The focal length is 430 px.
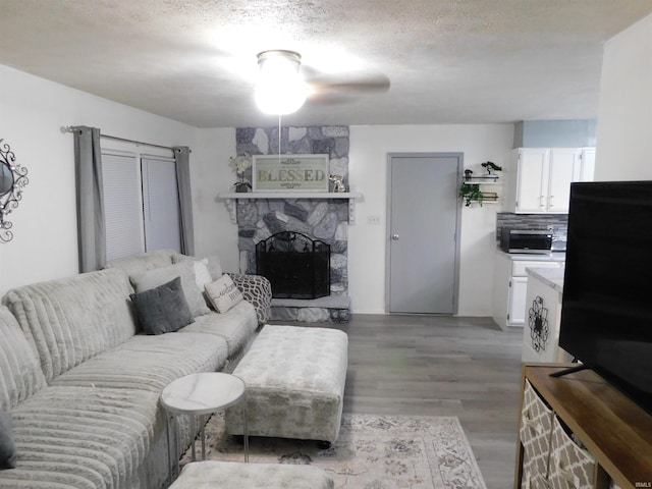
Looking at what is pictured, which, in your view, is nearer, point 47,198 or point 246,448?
point 246,448

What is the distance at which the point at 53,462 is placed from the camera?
65.9 inches

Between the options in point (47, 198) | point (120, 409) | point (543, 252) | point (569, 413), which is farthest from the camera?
point (543, 252)

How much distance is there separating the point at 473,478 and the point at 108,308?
2479mm

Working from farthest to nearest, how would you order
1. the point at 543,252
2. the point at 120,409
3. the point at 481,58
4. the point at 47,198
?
the point at 543,252, the point at 47,198, the point at 481,58, the point at 120,409

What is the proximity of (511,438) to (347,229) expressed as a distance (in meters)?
3.08

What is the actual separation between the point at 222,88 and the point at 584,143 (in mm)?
3801

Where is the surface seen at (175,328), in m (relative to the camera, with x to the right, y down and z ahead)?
(-1.13, 0.63, 3.22)

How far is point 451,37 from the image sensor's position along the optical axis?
2062mm

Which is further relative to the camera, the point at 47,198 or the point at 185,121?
the point at 185,121

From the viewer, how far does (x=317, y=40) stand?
6.87 ft

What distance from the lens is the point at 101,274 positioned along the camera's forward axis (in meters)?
3.04

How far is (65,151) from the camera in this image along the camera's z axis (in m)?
3.08

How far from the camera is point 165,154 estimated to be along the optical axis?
178 inches

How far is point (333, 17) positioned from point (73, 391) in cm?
222

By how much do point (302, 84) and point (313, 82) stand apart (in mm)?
79

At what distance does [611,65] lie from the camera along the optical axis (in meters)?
2.06

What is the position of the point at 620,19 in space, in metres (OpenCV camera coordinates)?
(1.27, -0.97, 1.83)

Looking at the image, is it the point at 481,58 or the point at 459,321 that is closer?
the point at 481,58

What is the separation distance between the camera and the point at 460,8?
1.73m

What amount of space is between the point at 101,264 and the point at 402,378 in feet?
8.37

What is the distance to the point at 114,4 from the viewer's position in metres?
1.69

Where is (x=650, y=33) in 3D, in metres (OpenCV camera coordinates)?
(1.36, -0.88, 1.78)
